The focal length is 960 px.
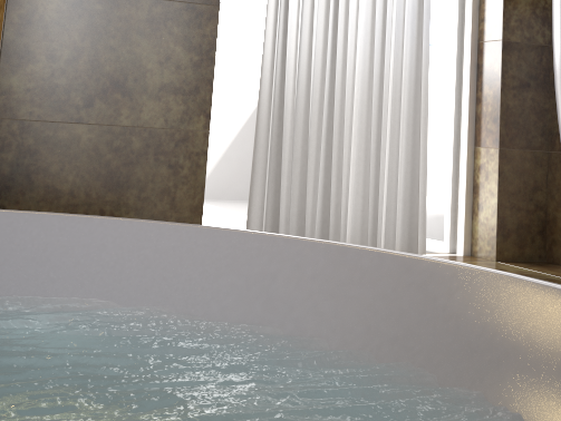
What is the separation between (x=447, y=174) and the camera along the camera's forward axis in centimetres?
336

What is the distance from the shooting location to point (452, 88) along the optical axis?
3.33 m

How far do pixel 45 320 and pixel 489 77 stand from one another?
212 centimetres

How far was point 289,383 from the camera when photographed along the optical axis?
119cm

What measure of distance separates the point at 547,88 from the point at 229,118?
2.48 m

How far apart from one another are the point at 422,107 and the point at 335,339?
1.71 metres

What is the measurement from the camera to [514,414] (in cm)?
113

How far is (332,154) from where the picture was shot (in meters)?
2.88

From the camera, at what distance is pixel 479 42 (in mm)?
3268

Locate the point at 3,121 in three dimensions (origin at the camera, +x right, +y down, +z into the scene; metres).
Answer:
(-0.71, -0.23, 2.54)

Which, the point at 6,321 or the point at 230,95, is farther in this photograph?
the point at 230,95

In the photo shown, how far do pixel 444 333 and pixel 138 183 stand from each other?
5.04 feet

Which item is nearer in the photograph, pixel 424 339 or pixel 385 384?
pixel 385 384

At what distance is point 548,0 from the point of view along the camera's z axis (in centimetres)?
321

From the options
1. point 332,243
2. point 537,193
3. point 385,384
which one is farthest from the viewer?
point 537,193

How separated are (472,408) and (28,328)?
0.63m

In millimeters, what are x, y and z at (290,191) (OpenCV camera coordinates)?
(29, -57, 2825)

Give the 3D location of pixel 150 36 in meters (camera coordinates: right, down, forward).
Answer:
(-0.36, -0.48, 2.67)

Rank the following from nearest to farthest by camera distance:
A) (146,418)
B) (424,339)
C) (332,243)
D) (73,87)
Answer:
(146,418) < (424,339) < (332,243) < (73,87)

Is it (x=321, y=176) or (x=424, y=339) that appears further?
(x=321, y=176)

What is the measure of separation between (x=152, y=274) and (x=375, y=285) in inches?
15.3

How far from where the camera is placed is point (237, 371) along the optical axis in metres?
1.25

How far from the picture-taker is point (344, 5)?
9.32 feet
